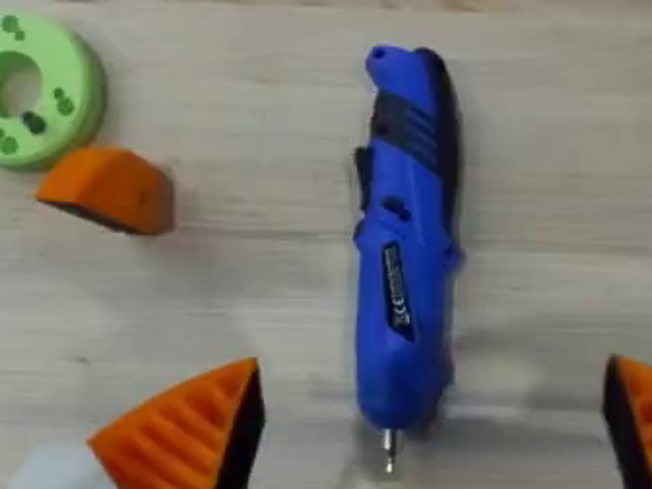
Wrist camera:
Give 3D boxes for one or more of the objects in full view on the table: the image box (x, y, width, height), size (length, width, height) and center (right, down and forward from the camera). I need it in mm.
orange plastic piece: [37, 146, 136, 89]; [39, 31, 86]; [-104, -26, 392] mm

